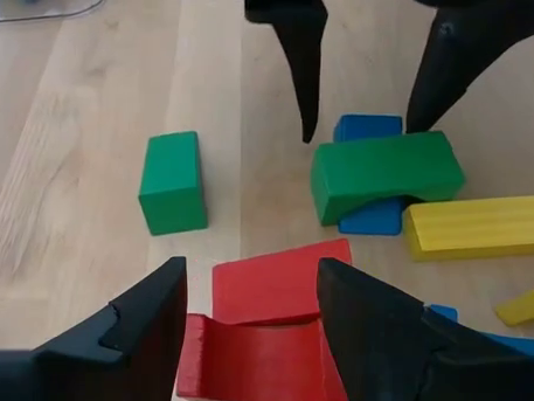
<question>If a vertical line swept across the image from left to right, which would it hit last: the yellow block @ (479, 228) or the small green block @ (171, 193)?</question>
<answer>the yellow block</answer>
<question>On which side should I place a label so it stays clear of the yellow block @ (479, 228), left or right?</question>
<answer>left</answer>
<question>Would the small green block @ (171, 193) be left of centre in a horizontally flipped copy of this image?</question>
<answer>no</answer>
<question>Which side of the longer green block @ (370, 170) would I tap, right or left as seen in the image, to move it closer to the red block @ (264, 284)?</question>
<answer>right</answer>
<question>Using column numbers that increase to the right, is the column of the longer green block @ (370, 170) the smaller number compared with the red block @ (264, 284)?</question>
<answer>no</answer>
